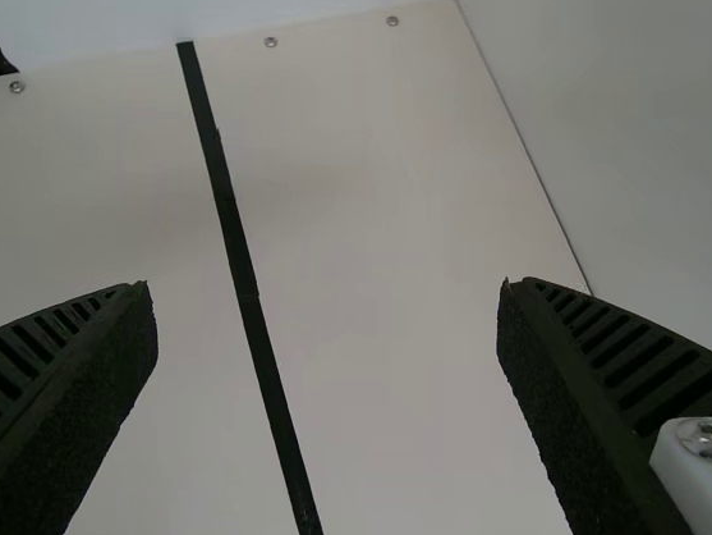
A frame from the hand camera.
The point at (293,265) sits 462 mm from the camera.
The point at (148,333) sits 113 mm from the camera.
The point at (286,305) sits 450 mm from the camera.
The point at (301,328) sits 445 mm from the camera.
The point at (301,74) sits 529 mm from the camera.
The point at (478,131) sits 527 mm from the camera.
